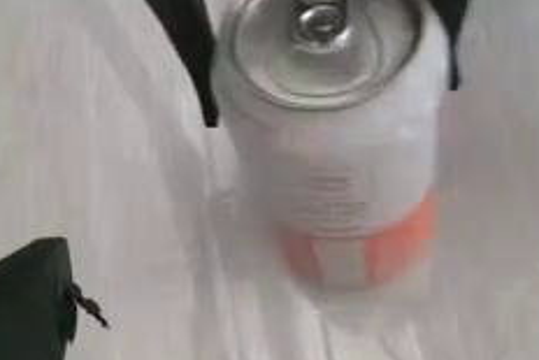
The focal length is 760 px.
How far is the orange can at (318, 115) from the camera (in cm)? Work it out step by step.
Physical span ≈ 6.3 cm
Edge pixels: (218, 106), (438, 127)
Span in the image = √((438 - 218)² + (127 - 106)²) = 221 px
Distance from the camera = focal length · physical span / span in the image = 760 · 6.3 / 221 = 21.7 cm
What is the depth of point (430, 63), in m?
0.205
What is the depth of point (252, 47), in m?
0.212
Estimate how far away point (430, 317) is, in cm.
29.0
